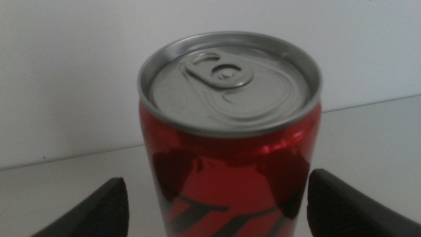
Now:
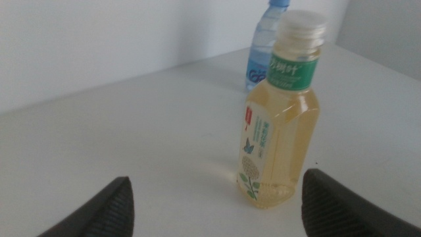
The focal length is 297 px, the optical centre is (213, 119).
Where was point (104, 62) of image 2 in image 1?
[349, 77]
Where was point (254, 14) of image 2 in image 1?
out of view
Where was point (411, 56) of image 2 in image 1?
out of view
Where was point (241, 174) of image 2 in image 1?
out of view
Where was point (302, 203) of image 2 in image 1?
on the gripper
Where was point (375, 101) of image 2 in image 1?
out of view
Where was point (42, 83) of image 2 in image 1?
[249, 102]
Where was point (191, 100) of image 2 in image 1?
out of view
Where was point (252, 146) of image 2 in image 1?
out of view
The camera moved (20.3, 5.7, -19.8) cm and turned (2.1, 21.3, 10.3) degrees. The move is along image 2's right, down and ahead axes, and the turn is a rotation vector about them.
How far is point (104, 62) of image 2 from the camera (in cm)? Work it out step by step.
Same point in image 1: (349, 77)
Lens distortion: small
Corrected for the turn = (349, 77) rotated by (-2.1, -21.3, -10.3) degrees = (223, 79)
Parallax in x = 223 - 104 = 119 px
Pixels from centre = 223 - 213 = 10 px
Depth = (focal length · move right - pixels from centre · move ahead) / parallax = (297 · 20.3 - 10 · (-19.8)) / 119 = (6029.1 - (-198)) / 119 = 6227.1 / 119 = 52.3 cm
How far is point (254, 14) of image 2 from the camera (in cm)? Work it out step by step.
Same point in image 1: out of view, so can't triangulate
Depth by eye ≈ 67.9 cm
